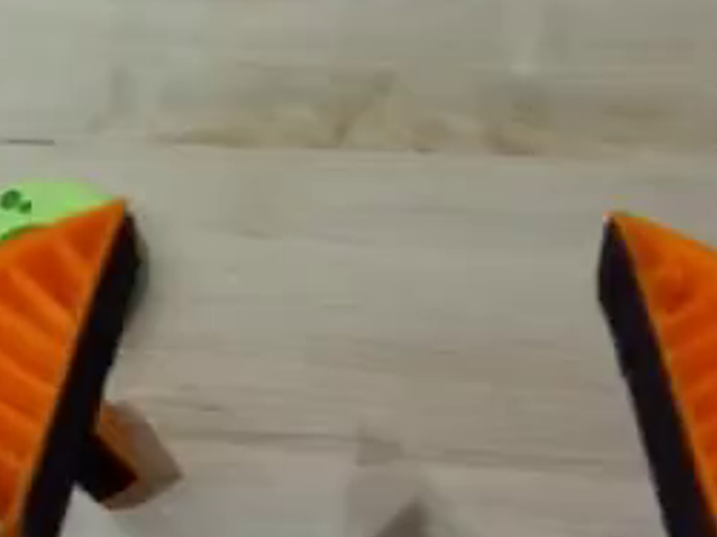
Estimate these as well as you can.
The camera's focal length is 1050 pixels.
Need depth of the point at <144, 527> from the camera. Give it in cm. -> That's 39.2 centimeters.
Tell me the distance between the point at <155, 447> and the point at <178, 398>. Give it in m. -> It's about 0.021 meters.
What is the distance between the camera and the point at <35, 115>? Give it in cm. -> Somewhere near 49.1 centimeters.
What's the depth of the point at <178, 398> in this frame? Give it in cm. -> It's 41.4 centimeters away.
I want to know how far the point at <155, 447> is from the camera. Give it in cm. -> Roughly 40.6 centimeters.
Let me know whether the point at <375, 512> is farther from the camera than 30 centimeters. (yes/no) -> Yes
